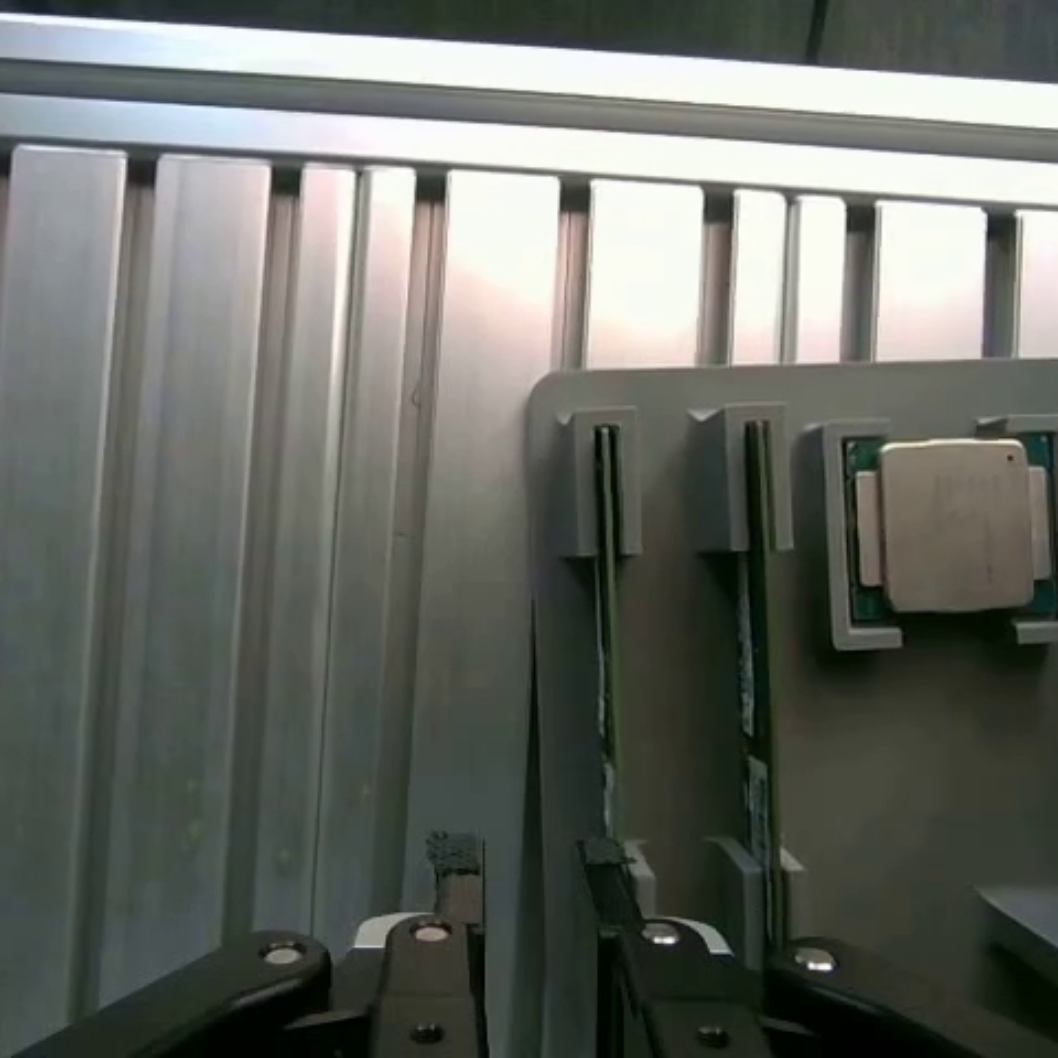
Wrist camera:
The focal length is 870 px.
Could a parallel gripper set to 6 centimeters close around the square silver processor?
Yes.

